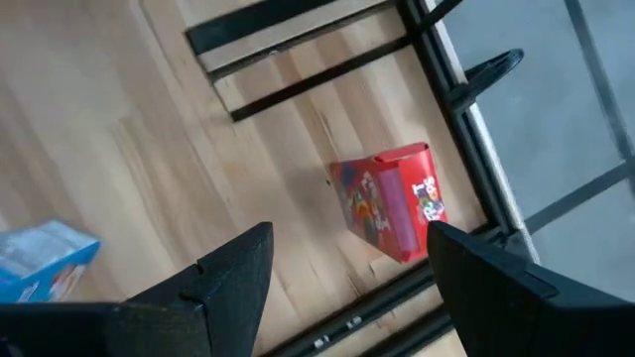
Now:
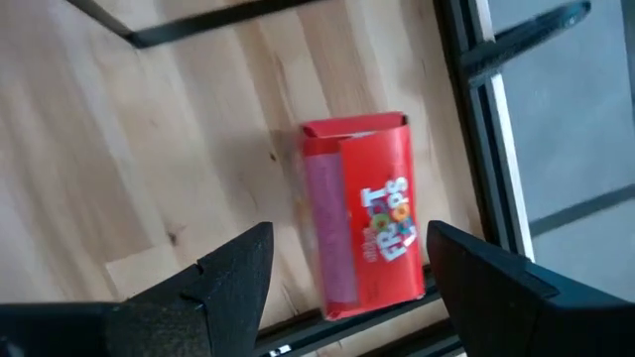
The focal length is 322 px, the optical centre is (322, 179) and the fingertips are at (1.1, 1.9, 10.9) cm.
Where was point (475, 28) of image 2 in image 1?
[452, 76]
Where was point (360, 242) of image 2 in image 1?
[415, 213]
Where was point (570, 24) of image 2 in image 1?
[513, 65]
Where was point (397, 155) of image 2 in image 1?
[427, 164]
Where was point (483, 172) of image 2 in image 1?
[476, 171]
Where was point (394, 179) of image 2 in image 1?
[427, 178]
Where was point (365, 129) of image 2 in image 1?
[407, 153]
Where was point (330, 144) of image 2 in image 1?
[391, 164]
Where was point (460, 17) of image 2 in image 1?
[440, 70]
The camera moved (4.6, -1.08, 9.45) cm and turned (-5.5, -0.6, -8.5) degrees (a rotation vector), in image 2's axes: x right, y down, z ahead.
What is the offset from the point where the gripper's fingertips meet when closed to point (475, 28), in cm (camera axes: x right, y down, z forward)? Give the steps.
Match in image 1: (452, 76)
Lens distortion: small
With the camera's turn undone = (452, 76) rotated by (5.5, 0.6, 8.5) degrees = (477, 62)
Parallax in y = 62 − 28 = 34 px
Pixels from centre = 62 − 179 = -117 px
Depth = (focal length × move down − pixels from centre × move ahead) / parallax = (322 × (-1.08) − (-117) × 9.45) / 34 = (-347.76 − (-1105.65)) / 34 = 757.89 / 34 = 22.3 cm
Right of the camera = (x − centre x) × depth / focal length = (475 − 322) × 22.3 / 322 = 10.6 cm
Down from the camera = (y − centre y) × depth / focal length = (28 − 179) × 22.3 / 322 = -10.5 cm
Offset = (right, down, depth) − fingertips = (10.6, -10.5, 22.3) − (1.1, 1.9, 10.9) = (9.5, -12.4, 11.4) cm
Is that point where the fingertips would close? no
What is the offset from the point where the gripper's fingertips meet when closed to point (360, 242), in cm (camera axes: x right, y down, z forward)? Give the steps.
Match in image 1: (415, 213)
Lens distortion: small
With the camera's turn undone = (415, 213) rotated by (5.5, 0.6, 8.5) degrees = (414, 196)
Parallax in x = 414 − 360 = 54 px
Pixels from centre = 414 − 322 = 92 px
Depth = (focal length × move right − pixels from centre × move ahead) / parallax = (322 × 4.6 − 92 × 9.45) / 54 = (1481.2 − 869.4) / 54 = 611.8 / 54 = 11.3 cm
Right of the camera = (x − centre x) × depth / focal length = (360 − 322) × 11.3 / 322 = 1.3 cm
Down from the camera = (y − centre y) × depth / focal length = (242 − 179) × 11.3 / 322 = 2.2 cm
Offset = (right, down, depth) − fingertips = (1.3, 2.2, 11.3) − (1.1, 1.9, 10.9) = (0.2, 0.3, 0.4) cm
Is that point where the fingertips would close? yes
